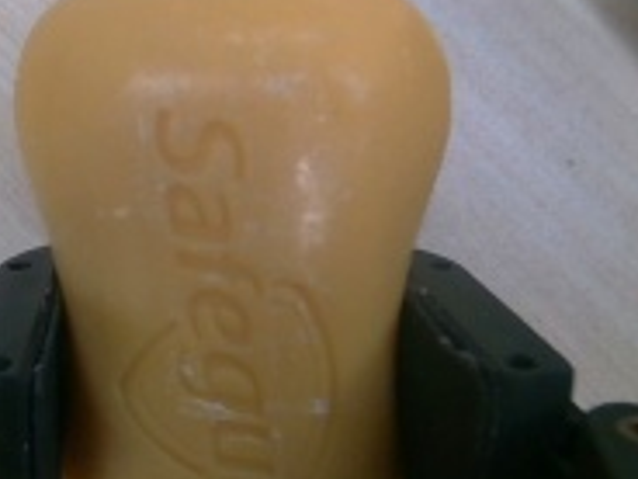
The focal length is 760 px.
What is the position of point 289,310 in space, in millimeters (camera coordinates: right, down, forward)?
(-3, 6, 68)

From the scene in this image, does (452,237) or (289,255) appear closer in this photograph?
(289,255)

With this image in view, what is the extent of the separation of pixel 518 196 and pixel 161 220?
0.279 feet

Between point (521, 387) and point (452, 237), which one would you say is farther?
point (452, 237)

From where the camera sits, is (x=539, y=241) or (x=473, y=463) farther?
(x=539, y=241)

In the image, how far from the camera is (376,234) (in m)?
0.07

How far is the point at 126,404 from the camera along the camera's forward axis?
0.228ft

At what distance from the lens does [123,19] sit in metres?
0.07

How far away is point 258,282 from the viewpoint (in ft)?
0.22

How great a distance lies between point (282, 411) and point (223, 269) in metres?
0.01

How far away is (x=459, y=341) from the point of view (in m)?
0.08

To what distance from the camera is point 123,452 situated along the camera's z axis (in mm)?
71

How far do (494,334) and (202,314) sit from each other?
0.095ft

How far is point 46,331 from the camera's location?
0.07 m

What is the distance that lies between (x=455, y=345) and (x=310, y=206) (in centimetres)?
2.1

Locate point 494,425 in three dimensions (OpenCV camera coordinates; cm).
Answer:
(1.5, 1.6, 7.1)

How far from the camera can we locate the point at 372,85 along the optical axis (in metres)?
0.07

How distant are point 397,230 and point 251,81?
0.02m

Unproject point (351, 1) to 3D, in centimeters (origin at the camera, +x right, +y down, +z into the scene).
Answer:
(0.3, -2.1, 7.0)

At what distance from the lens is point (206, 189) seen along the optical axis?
65 millimetres
